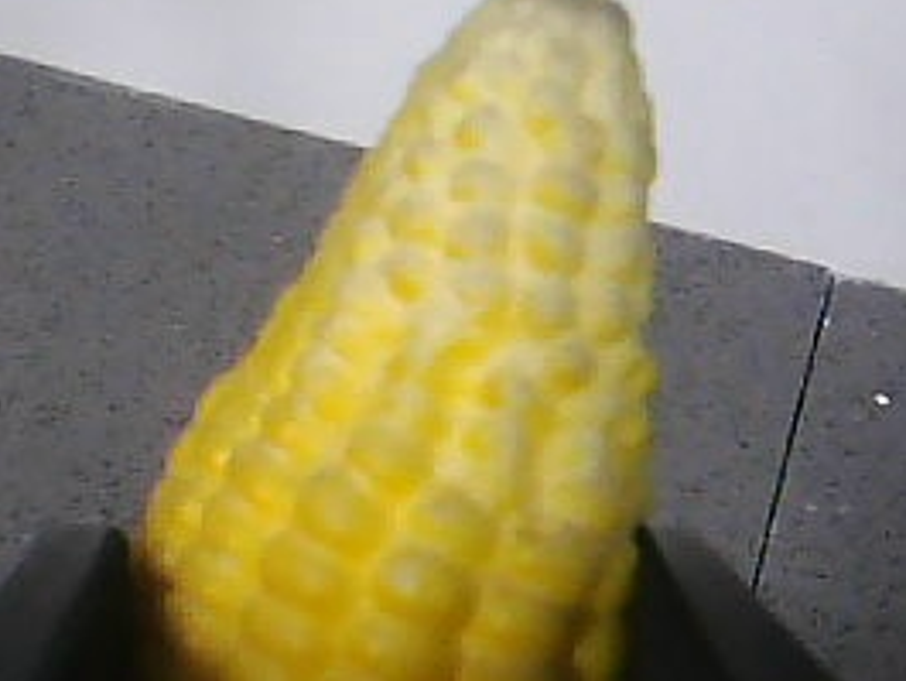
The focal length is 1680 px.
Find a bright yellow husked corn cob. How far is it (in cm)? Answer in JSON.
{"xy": [384, 556], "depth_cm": 10.4}
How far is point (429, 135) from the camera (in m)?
0.114
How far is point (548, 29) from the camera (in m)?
0.116
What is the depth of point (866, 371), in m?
0.576
